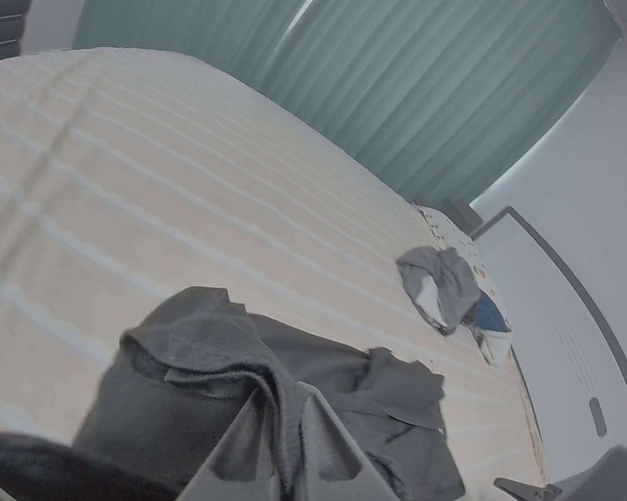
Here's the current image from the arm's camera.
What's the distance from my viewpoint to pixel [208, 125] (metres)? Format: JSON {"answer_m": 0.479}
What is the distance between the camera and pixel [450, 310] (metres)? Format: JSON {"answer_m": 0.488}
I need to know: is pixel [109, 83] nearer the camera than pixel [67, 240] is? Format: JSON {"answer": false}
